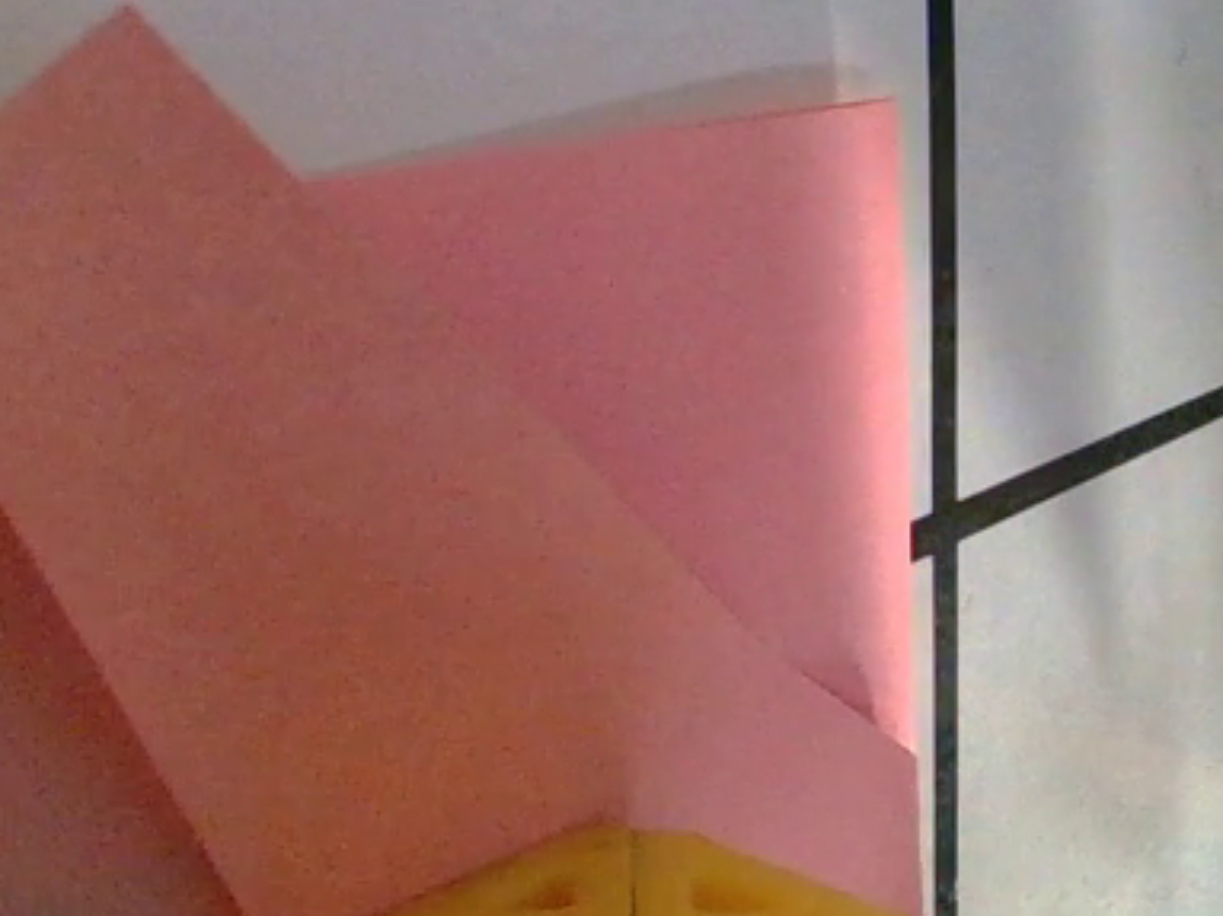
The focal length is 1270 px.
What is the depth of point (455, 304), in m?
0.079
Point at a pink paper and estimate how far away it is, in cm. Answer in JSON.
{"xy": [387, 636], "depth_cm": 7.8}
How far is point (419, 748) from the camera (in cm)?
8.1
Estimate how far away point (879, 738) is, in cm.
11.3
